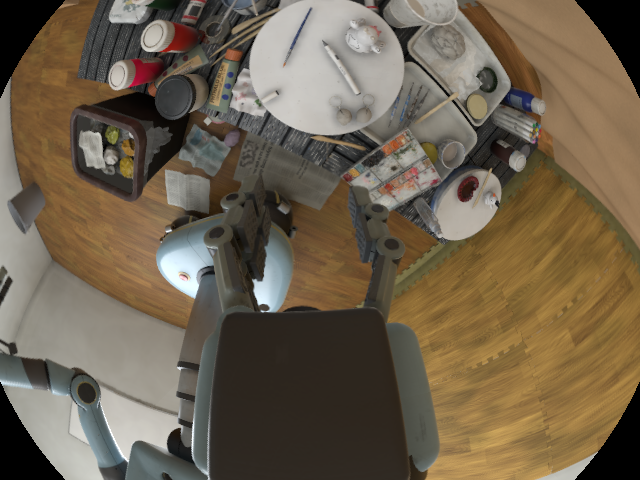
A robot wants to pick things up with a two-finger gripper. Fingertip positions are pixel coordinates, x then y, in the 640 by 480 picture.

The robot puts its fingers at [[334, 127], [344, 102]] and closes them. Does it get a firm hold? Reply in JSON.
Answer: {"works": true}

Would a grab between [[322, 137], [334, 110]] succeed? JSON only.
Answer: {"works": false, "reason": "slips"}

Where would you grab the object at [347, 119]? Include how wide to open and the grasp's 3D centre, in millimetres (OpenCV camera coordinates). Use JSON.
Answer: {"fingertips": [[334, 131], [351, 101]], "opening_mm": 71, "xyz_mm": [44, -239, 358]}

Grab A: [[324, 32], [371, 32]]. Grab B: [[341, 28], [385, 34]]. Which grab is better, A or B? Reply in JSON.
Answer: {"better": "B", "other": "finger_hits_object"}

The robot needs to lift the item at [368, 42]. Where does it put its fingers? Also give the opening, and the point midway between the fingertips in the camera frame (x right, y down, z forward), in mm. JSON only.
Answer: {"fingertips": [[344, 19], [380, 57]], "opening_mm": 90, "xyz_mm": [70, -326, 224]}

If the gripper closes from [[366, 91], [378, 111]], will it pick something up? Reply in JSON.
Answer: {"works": false, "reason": "misses"}

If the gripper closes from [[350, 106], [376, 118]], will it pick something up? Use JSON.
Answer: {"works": true}

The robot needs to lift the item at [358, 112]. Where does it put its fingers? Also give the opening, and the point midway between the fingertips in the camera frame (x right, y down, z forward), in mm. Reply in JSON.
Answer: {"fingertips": [[355, 104], [370, 123]], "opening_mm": 49, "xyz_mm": [84, -245, 355]}

